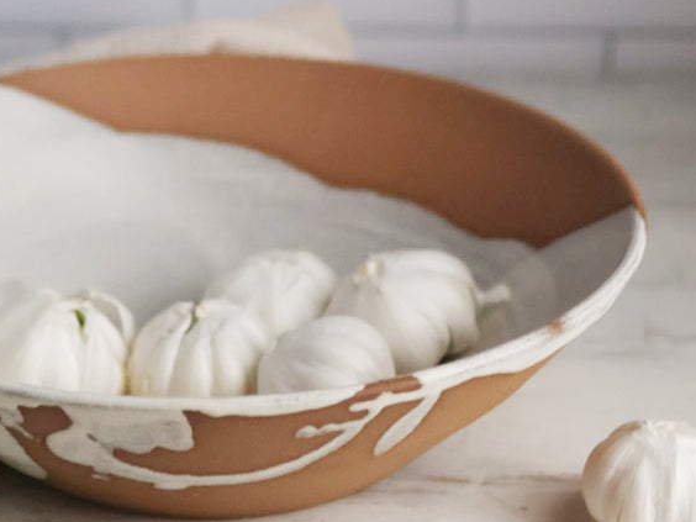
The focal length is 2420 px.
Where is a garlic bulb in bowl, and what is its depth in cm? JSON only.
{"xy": [416, 304], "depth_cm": 78.1}
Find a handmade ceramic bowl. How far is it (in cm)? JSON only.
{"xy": [66, 174], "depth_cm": 90.6}
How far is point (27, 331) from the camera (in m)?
0.76
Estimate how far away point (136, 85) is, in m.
0.93
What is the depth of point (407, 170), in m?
0.90
